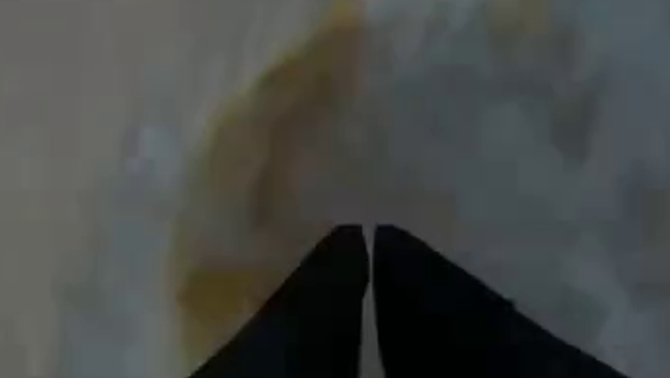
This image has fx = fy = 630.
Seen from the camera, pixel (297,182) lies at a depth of 176 mm.
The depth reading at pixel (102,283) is 198 mm.
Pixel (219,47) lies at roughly 182 mm from the camera.
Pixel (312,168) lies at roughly 175 mm from the camera.
